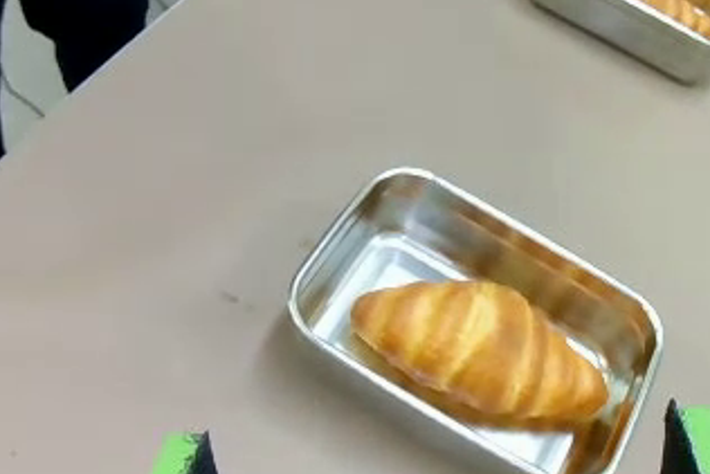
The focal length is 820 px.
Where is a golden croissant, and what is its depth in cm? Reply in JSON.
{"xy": [470, 340], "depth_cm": 42.2}
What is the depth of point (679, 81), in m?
0.662
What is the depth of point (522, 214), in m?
0.535
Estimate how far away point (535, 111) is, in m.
0.598
